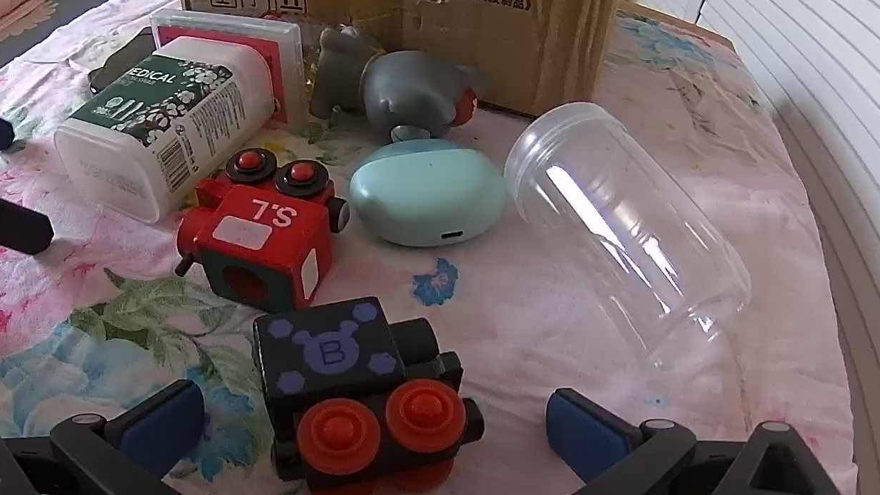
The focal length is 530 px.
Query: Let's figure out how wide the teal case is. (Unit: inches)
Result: Around 2.3 inches.
